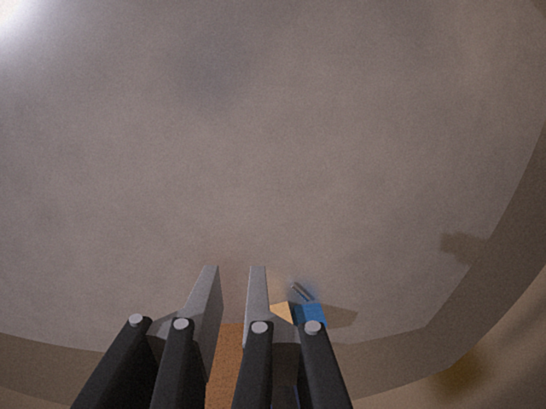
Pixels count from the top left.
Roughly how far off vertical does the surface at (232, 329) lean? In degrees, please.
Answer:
0°
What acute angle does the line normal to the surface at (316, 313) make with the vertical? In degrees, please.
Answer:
90°
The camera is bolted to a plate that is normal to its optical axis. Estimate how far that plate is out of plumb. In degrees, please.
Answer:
54°
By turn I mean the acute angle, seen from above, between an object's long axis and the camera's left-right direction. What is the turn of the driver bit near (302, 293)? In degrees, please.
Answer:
58°
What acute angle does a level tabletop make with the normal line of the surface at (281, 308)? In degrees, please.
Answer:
0°
